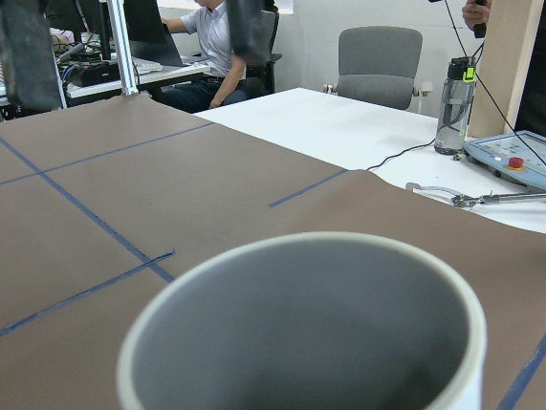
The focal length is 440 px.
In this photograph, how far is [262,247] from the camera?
0.461 feet

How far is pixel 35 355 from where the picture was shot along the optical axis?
0.433 metres

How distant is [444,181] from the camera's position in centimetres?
97.9

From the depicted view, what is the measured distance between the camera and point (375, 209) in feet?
2.199

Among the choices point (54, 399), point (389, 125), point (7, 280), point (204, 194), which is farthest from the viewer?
point (389, 125)

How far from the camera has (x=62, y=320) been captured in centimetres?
47.6

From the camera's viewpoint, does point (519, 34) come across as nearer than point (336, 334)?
No

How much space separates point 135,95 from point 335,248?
129.0cm

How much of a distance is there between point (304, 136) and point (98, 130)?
545 mm

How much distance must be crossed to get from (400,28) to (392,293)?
7.961 ft

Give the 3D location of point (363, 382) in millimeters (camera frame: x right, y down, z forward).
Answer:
(32, 62, 153)

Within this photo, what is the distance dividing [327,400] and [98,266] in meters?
0.469

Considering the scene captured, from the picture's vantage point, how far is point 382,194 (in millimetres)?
714

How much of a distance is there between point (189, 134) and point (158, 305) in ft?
3.013

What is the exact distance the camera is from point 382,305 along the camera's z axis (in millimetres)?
138

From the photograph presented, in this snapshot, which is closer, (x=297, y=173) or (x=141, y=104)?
(x=297, y=173)

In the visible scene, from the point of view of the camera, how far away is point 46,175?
819 mm

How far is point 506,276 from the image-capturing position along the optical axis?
0.517 metres

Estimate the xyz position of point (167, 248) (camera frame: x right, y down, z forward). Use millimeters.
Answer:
(-140, 59, 593)

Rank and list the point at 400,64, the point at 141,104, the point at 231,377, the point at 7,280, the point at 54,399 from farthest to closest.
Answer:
the point at 400,64
the point at 141,104
the point at 7,280
the point at 54,399
the point at 231,377

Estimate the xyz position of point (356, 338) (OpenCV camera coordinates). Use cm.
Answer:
(2.8, 4.5, 14.9)

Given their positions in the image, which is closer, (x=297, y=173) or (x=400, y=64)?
(x=297, y=173)

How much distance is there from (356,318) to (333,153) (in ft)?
3.340
